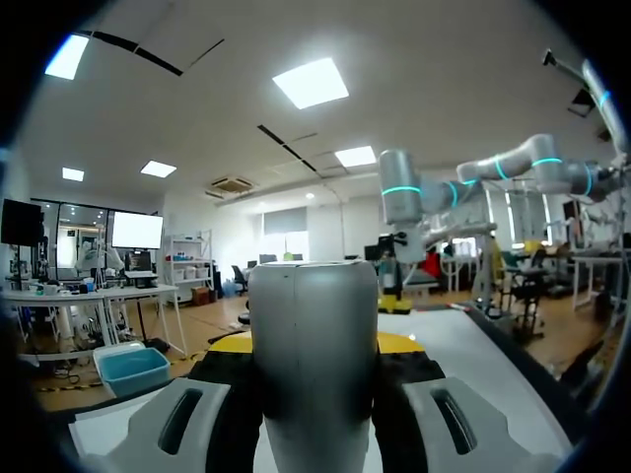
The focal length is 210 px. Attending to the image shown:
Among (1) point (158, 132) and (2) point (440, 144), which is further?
(2) point (440, 144)

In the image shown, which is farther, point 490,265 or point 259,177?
point 259,177

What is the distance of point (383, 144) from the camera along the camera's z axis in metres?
2.875

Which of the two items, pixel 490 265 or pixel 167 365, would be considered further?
pixel 490 265

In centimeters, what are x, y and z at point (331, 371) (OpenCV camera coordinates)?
(0.4, 4.5, 6.4)

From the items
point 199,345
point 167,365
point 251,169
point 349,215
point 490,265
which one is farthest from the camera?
point 349,215

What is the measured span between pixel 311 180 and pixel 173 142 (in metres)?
2.864

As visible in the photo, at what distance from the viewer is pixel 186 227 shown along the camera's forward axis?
429.4 cm

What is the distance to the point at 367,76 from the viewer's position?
59.15 inches

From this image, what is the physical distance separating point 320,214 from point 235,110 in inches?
144.62

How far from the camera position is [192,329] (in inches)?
93.63

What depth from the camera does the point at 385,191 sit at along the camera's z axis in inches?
19.02

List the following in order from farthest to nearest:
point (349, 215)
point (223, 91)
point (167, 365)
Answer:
point (349, 215)
point (223, 91)
point (167, 365)

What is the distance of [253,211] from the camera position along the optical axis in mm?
5732

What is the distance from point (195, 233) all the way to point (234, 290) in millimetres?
1799

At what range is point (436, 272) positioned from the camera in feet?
13.081

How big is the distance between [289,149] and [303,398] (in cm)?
330.9

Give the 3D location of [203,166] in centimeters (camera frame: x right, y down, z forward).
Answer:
(-203.5, -136.0, 305.3)

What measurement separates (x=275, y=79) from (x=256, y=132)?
3.484 feet

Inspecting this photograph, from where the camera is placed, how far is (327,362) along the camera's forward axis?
64 millimetres

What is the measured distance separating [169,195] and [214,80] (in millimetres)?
3636

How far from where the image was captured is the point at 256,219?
592.2 centimetres

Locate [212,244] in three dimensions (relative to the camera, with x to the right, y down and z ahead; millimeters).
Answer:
(-2788, 24, 4901)
